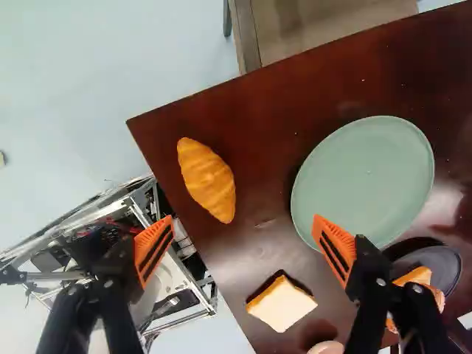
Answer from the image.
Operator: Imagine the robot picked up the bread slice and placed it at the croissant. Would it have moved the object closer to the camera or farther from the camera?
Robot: closer
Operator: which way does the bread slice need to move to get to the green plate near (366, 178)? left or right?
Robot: right
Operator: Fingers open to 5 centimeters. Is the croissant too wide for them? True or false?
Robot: true
